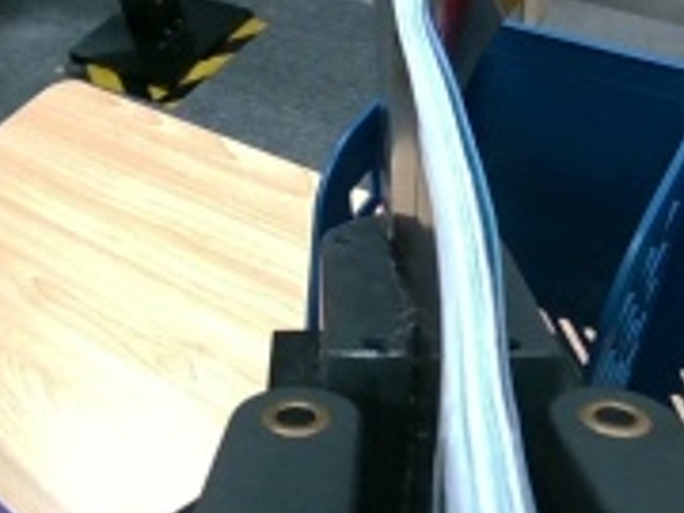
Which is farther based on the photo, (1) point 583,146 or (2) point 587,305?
(2) point 587,305

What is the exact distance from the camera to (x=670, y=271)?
0.958 ft

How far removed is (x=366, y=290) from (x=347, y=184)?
0.480ft

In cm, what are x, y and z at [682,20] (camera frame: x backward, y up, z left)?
(-164.0, 47.2, -68.1)

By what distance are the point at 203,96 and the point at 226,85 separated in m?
0.054

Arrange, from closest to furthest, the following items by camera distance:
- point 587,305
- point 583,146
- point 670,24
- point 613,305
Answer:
point 613,305 < point 583,146 < point 587,305 < point 670,24

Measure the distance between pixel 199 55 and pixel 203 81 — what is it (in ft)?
0.264

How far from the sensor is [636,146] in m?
0.262

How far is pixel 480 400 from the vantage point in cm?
6.9

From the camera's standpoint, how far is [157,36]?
1769 mm

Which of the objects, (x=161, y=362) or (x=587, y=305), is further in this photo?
(x=161, y=362)

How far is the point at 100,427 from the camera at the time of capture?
1.629ft

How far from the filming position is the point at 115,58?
1759 millimetres

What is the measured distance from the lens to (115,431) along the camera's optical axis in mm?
494

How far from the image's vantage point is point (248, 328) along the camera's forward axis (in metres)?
0.533

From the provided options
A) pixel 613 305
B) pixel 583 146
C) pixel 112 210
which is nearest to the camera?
pixel 613 305

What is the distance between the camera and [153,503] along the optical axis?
1.516 ft

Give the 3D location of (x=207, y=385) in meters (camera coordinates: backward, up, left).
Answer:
(-0.508, -0.079, 0.083)

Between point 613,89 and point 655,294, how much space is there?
0.078 m

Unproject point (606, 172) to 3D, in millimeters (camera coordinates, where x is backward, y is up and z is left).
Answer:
(-275, 28, -88)

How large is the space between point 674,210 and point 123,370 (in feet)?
1.231

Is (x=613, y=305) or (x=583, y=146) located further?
(x=583, y=146)

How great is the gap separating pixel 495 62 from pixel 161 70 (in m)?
1.554
